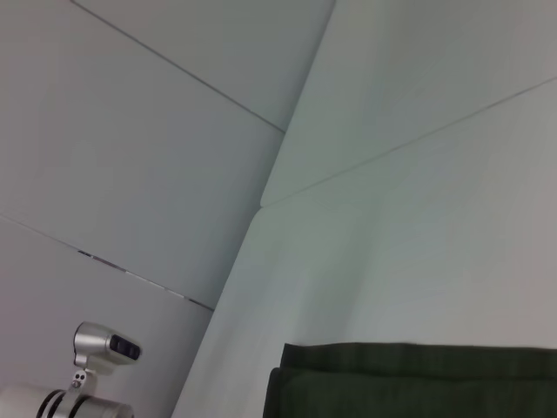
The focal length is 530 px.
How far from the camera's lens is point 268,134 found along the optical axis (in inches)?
43.55

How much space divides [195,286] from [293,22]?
611mm

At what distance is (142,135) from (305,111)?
31.5 cm

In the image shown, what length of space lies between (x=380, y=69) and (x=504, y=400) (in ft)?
1.87

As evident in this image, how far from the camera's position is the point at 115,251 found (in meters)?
0.96

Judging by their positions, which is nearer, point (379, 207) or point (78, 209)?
point (379, 207)

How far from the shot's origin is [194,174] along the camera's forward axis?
103.2cm

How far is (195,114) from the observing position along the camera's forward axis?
104.1 cm

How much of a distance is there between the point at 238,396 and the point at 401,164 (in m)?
0.37

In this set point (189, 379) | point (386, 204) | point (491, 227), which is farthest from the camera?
point (189, 379)

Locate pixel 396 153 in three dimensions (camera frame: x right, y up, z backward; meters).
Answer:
(0.136, 0.069, -0.635)

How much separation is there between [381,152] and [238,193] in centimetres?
45.3

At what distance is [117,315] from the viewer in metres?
0.95

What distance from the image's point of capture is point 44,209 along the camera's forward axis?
2.996 ft

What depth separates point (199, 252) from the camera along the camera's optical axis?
1023mm

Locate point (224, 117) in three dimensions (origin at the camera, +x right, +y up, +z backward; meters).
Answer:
(-0.120, 0.191, -1.067)

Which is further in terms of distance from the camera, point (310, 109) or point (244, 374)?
point (310, 109)

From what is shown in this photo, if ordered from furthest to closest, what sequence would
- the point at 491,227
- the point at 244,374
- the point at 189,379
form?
the point at 189,379
the point at 244,374
the point at 491,227

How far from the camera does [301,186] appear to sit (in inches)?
34.18

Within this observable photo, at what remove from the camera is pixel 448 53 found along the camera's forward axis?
64.2 cm

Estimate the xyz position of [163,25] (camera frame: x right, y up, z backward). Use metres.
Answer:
(-0.233, 0.359, -1.028)

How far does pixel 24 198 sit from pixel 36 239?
0.07m
